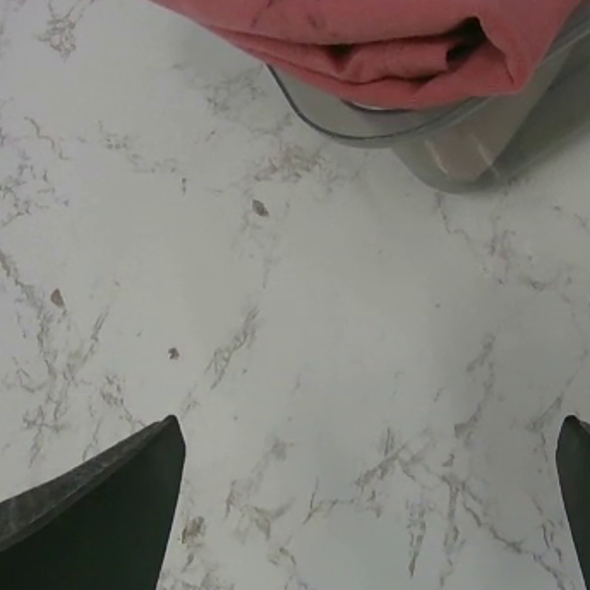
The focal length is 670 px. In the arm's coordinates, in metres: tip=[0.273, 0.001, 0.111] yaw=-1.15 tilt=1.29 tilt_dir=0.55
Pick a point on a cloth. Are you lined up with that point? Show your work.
Cloth: pixel (385, 18)
Spot straight below the gripper: (486, 505)
Gap right in the picture ≈ 0.012 m (measured in the arm's xy plane; from this camera angle, the point appears left of the landing spot)
Gap up in the picture ≈ 0.110 m
Picture right, in the arm's axes = (cos(yaw), sin(yaw)) = (cos(-1.15), sin(-1.15)) = (0.408, -0.913)
Picture up, in the arm's axes = (-sin(yaw), cos(yaw)) = (0.913, 0.408)
Move = gap right × picture right + gap up × picture up = 0.012 × (0.408, -0.913) + 0.110 × (0.913, 0.408) = (0.105, 0.034) m
New position = tip + move = (0.273, 0.001) + (0.105, 0.034) = (0.378, 0.035) m
Distance to move = √(0.105² + 0.034²) = 0.110 m
Lined up (within 0.02 m)? 0.110 ≥ 0.02, so no
